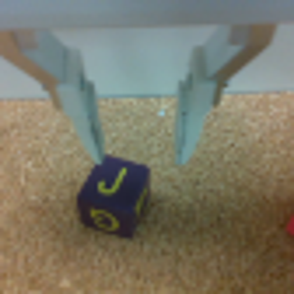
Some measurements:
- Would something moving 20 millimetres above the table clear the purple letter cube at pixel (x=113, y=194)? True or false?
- false
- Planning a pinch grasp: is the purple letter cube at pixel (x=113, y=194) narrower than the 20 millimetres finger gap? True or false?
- false
